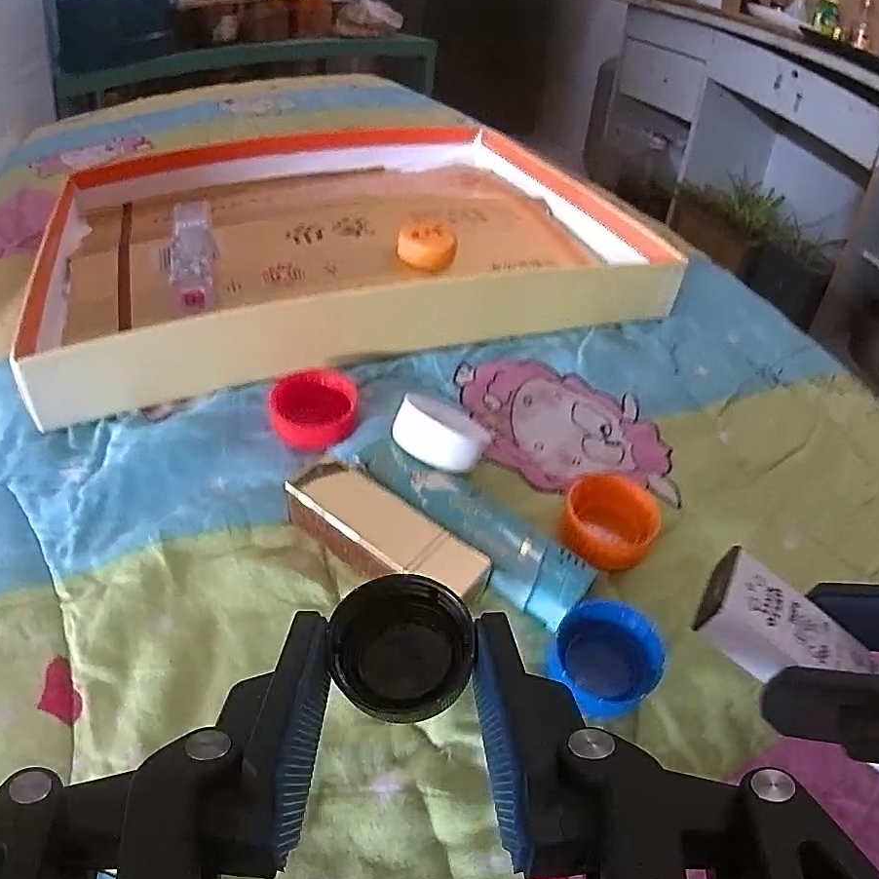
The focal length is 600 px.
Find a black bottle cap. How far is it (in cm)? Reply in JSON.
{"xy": [402, 647], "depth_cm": 12.2}
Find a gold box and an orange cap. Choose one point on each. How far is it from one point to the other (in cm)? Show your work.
Gold box: at (383, 533), depth ≈ 16.1 cm
Orange cap: at (427, 246), depth ≈ 28.3 cm
Offset across the image ≈ 13.0 cm
Depth offset = 28.3 − 16.1 = 12.2 cm
Distance = √(offset across the image² + depth offset²) = √(13.0² + 12.2²) = 17.8 cm
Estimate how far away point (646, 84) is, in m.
1.279
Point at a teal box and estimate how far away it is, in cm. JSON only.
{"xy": [485, 533], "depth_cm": 16.9}
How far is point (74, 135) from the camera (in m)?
0.516
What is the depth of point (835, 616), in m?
0.127
